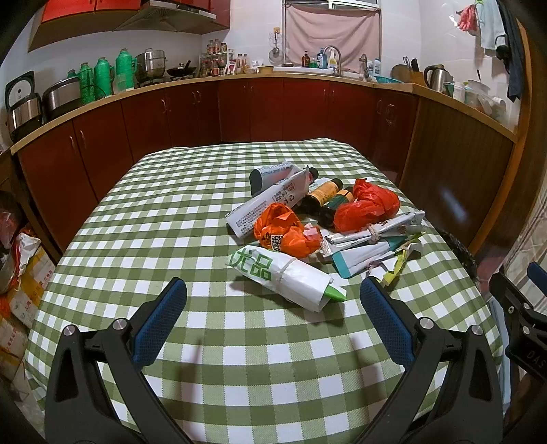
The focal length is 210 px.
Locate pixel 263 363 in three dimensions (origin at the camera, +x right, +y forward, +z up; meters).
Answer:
(-0.007, 0.111, -0.090)

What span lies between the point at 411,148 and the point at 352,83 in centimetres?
112.2

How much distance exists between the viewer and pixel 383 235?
0.588 feet

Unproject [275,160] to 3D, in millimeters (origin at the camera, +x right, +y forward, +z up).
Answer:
(1, 365, 108)

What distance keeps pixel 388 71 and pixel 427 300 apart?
95.05 inches

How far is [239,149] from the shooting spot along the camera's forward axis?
16.28 inches

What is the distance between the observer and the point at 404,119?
2.259ft

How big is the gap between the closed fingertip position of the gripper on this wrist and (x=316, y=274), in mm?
29

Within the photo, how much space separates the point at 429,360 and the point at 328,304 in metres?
0.11

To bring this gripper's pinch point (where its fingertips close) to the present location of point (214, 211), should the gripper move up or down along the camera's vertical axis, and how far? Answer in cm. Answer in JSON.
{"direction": "up", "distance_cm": 4.6}

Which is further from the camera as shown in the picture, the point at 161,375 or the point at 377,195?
the point at 377,195

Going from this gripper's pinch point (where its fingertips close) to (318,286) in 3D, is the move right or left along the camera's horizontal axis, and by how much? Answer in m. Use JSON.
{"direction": "right", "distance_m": 0.029}

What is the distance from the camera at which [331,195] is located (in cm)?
23.9

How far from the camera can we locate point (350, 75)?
5.560 ft

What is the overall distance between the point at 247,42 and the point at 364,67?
1306 millimetres

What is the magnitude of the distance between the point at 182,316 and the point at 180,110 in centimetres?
164.0

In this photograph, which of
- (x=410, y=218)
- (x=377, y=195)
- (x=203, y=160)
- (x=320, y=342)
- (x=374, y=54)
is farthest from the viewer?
(x=374, y=54)

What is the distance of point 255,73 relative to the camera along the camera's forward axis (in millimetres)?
1839

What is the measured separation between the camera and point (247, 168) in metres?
0.34

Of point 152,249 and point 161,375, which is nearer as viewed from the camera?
point 161,375

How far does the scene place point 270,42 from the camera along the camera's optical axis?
1.69 m

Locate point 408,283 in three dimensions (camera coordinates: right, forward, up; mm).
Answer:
(121, 158, -57)

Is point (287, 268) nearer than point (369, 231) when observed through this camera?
Yes

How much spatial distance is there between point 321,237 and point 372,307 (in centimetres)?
8.1

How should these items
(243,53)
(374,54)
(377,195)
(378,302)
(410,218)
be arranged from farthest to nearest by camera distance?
(243,53) > (374,54) > (377,195) > (410,218) > (378,302)

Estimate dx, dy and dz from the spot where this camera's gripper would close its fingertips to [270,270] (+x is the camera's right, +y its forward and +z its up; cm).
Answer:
(-0.2, 1.3, 0.1)

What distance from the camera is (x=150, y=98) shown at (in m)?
1.03
